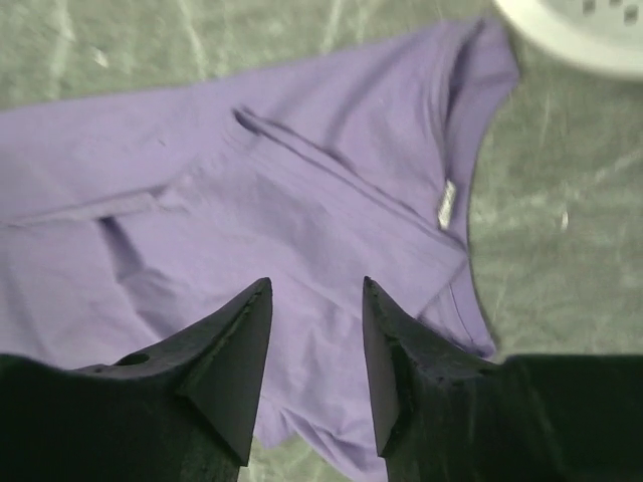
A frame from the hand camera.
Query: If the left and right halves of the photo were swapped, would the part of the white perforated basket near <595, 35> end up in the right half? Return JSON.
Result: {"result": "no"}
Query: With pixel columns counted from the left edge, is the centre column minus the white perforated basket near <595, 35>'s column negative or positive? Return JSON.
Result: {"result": "negative"}
